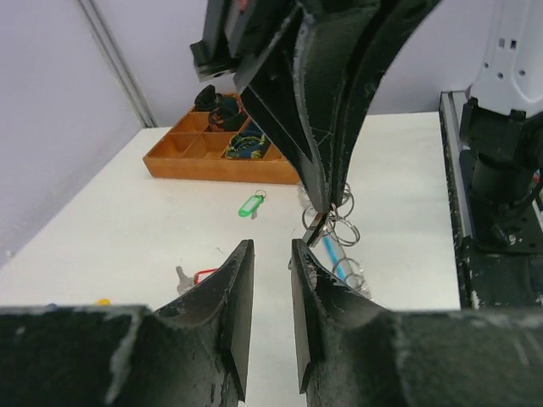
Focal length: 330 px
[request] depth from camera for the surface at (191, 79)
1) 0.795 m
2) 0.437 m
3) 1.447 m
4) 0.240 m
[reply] 1) 0.795 m
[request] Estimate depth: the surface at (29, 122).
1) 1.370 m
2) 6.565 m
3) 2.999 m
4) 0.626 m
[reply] 4) 0.626 m
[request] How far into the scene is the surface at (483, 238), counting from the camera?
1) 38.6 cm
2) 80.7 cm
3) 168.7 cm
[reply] 1) 38.6 cm
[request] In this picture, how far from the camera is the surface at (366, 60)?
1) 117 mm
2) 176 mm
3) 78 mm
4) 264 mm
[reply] 1) 117 mm
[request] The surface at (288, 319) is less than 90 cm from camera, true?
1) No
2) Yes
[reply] 2) Yes
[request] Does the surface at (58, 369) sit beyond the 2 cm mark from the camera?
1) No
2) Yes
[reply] 2) Yes
